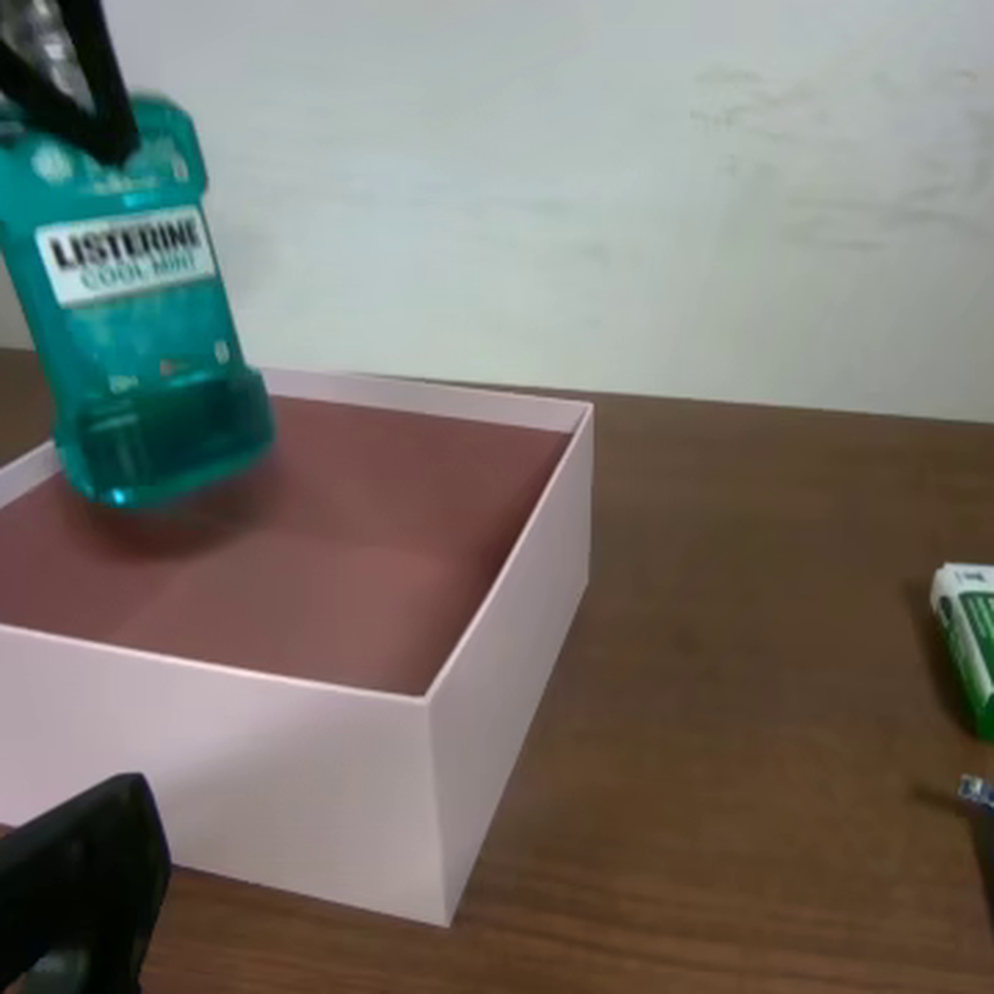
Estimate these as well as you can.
> The teal Listerine mouthwash bottle is the target. How far do I shift sideways and vertically to align?
[1] right 16.6cm / up 5.1cm
[2] left 16.6cm / down 5.1cm
[3] left 16.6cm / up 5.1cm
[4] right 16.6cm / down 5.1cm
[3]
> Is the gripper going to be short of the teal Listerine mouthwash bottle even after moving 50cm in the direction it points?
[1] No
[2] Yes
[1]
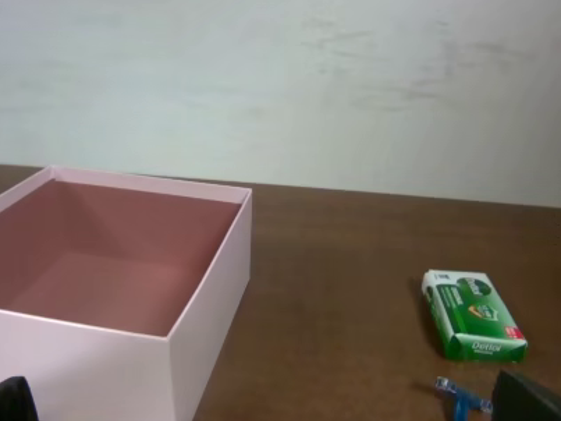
> Is the gripper going to be short of the green packet located at (480, 333) even after moving 10cm in the direction it points?
[1] Yes
[2] No
[1]
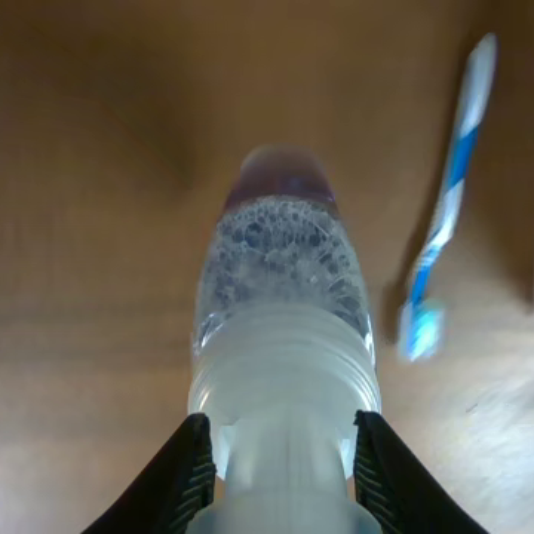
> Is the gripper going to be short of the toothbrush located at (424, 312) even after moving 30cm in the direction it points?
[1] Yes
[2] No
[2]
